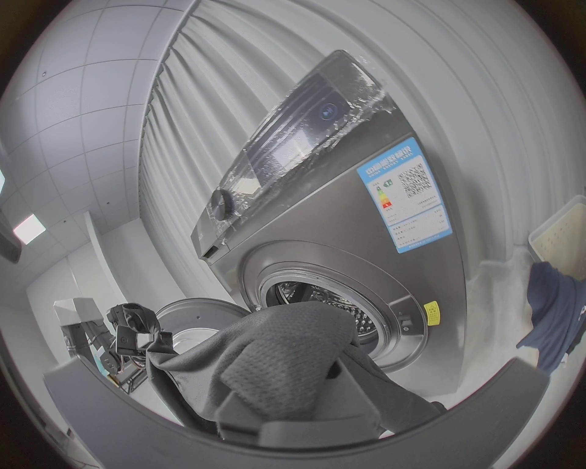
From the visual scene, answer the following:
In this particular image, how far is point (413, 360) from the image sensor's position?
8.63 inches

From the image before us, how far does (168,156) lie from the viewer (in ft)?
4.180

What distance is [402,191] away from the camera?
0.139 m

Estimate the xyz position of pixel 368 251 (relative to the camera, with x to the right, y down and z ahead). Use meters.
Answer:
(0.094, 0.022, 0.188)

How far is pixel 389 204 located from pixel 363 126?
0.277 feet

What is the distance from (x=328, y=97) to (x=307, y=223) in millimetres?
151

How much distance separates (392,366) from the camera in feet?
0.851

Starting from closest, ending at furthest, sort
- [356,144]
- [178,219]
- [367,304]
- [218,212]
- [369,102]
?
[369,102] → [356,144] → [367,304] → [218,212] → [178,219]

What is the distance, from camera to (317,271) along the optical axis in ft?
0.838

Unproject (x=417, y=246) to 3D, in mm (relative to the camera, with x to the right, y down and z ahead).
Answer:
(140, 14, 151)

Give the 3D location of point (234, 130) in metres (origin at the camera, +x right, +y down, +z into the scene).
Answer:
(-0.341, -0.602, 0.792)

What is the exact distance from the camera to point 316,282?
0.847 ft

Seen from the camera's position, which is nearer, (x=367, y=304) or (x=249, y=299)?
(x=367, y=304)

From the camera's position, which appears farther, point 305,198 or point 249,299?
point 249,299

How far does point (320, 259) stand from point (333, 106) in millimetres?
198

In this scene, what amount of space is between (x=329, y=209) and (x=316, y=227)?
3.3cm

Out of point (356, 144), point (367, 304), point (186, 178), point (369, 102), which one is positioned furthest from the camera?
point (186, 178)

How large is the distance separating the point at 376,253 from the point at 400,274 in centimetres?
4.5

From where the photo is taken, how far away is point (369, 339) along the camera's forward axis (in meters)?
0.341

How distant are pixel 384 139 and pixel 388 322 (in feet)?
0.885

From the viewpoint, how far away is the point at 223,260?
402mm

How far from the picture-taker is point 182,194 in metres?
1.348

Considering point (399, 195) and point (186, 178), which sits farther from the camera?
point (186, 178)
